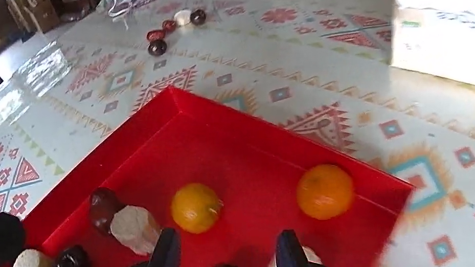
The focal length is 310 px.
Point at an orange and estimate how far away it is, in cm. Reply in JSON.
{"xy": [325, 194], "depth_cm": 18.5}
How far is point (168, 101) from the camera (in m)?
0.303
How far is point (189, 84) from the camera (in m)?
0.356
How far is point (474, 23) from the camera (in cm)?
21.7
